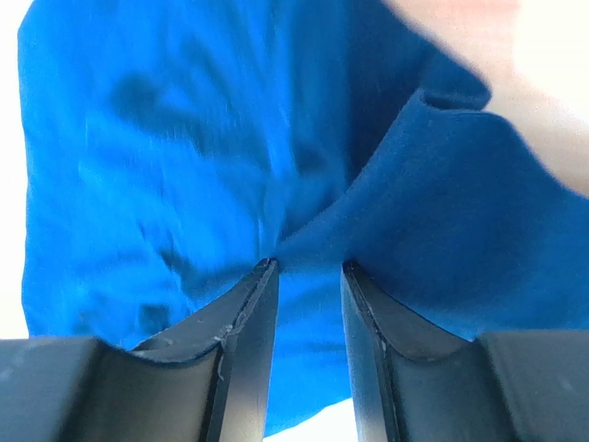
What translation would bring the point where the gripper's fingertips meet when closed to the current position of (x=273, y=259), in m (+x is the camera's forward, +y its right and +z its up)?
(0.001, -0.013, 0.002)

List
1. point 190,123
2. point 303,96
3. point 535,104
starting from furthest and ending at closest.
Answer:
point 190,123 > point 303,96 > point 535,104

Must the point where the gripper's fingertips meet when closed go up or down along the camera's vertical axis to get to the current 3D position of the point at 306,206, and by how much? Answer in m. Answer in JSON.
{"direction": "up", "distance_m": 0.022}

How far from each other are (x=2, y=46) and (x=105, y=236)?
0.09 meters

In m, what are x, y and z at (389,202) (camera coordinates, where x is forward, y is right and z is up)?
(0.127, 0.031, 0.006)

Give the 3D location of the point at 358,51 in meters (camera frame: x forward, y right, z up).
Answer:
(0.117, 0.019, 0.051)

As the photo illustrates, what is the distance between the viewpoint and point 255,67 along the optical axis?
13.0cm

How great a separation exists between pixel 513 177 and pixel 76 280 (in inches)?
8.23

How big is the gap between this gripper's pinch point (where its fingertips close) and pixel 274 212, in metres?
0.02

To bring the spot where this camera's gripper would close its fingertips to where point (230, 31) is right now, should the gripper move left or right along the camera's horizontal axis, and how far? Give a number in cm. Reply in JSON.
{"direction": "left", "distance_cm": 2.6}

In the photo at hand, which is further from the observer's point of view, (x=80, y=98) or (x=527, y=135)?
(x=80, y=98)

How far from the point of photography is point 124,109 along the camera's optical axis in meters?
0.16

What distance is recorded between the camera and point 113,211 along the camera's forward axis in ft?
0.60

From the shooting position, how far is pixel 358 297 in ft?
0.33

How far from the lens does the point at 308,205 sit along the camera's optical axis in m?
0.14

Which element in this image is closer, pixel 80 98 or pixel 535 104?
pixel 535 104

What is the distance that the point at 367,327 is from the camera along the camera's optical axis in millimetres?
81

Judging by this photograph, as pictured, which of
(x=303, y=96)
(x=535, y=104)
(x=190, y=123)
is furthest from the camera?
(x=190, y=123)

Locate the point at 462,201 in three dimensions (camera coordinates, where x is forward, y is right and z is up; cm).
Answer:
(12.3, 5.3, 0.6)

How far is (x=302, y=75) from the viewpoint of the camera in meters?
0.12

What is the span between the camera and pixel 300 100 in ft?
0.42

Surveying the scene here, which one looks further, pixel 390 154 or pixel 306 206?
pixel 306 206

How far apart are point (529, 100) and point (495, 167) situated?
0.02 m

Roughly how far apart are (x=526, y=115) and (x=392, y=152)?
3.9 centimetres

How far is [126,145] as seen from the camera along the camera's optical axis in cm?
16.3

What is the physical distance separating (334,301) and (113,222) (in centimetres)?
10.9

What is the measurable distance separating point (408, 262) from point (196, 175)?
88 mm
